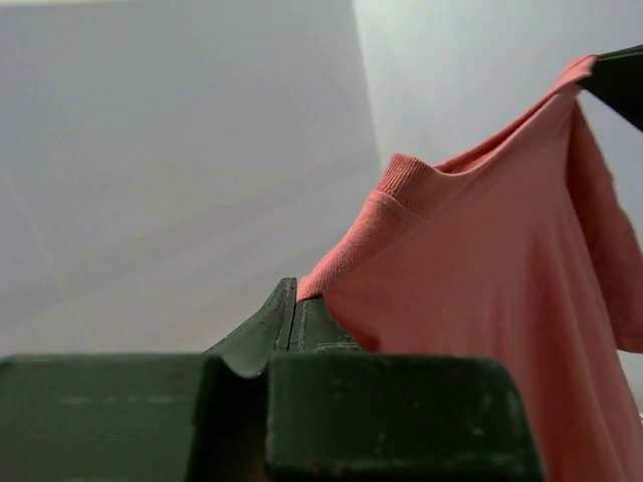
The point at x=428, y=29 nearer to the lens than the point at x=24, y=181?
No.
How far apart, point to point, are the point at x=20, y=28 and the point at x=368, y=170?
0.792 m.
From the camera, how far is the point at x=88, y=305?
0.699 m.
